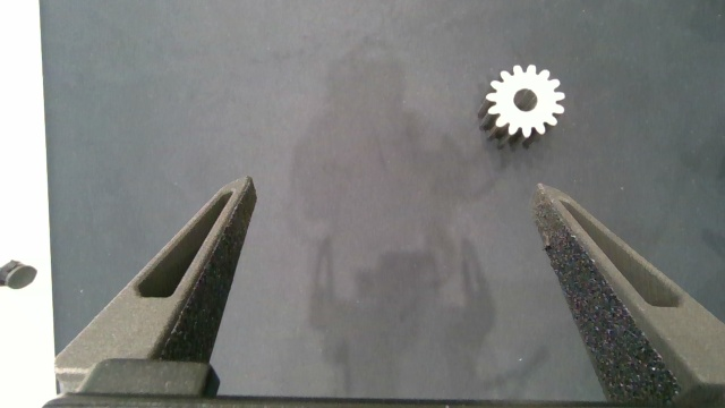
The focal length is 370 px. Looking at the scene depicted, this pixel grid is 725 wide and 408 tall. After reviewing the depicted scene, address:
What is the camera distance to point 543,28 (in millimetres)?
281

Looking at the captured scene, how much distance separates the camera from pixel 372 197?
27.9 cm

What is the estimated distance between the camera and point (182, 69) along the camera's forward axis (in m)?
0.30

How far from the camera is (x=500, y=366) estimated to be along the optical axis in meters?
0.26

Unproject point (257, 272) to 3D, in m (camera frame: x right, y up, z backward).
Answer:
(-0.080, -0.053, -0.281)

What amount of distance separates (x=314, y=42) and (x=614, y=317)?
0.28 m

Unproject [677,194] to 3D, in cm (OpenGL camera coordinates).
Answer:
(22.4, 0.7, -25.8)

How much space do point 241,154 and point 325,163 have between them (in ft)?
0.22

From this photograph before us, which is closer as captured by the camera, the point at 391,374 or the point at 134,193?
the point at 391,374

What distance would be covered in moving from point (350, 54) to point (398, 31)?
0.138ft

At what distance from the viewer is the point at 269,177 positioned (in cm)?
28.8

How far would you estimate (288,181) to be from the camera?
0.29 meters

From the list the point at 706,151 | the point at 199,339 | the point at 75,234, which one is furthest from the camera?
the point at 75,234

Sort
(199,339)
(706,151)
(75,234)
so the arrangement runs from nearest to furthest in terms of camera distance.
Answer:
1. (199,339)
2. (706,151)
3. (75,234)

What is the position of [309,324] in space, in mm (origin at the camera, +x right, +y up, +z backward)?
(-39, -90, -273)

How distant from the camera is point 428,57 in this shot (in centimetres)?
28.6

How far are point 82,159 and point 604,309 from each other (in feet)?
1.21

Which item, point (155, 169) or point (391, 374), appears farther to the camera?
point (155, 169)

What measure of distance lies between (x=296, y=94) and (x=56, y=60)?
217 millimetres

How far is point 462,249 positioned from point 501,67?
0.468 feet

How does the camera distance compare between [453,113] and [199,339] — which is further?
[453,113]

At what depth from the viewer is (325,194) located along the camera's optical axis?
28.3 cm

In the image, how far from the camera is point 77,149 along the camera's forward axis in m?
0.30
